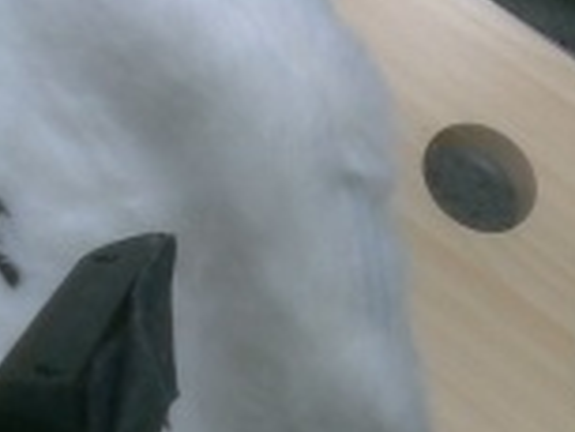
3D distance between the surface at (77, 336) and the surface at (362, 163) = 56 mm
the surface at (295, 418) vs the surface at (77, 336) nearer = the surface at (77, 336)
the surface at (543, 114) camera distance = 354 mm
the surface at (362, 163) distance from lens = 118 mm
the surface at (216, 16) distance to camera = 121 mm
